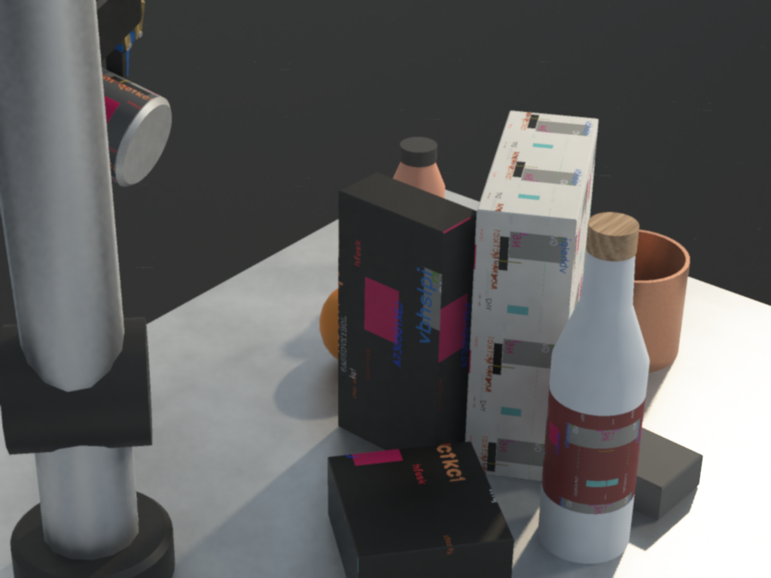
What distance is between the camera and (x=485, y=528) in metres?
1.00

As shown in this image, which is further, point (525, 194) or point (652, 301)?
point (652, 301)

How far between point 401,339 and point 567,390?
0.15 meters

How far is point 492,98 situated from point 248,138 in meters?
0.53

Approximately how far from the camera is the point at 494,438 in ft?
3.64

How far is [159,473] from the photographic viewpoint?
1.12m

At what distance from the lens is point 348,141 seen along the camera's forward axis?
3.11 metres

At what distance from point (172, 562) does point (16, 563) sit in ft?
0.32

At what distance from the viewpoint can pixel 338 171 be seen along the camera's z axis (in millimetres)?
2994

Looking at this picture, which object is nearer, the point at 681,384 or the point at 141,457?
the point at 141,457

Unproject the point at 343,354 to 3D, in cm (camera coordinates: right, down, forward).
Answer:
(-2.9, 4.6, 113.9)

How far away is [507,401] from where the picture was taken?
1.09 meters

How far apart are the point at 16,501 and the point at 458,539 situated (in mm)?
310

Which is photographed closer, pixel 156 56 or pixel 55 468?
pixel 55 468

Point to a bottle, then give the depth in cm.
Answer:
(595, 405), 98.5 cm

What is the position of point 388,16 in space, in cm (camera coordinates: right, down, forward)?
(0.8, -61.9, 369.6)

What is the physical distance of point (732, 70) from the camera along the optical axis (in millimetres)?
3451

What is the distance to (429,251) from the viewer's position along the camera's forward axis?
1045 mm
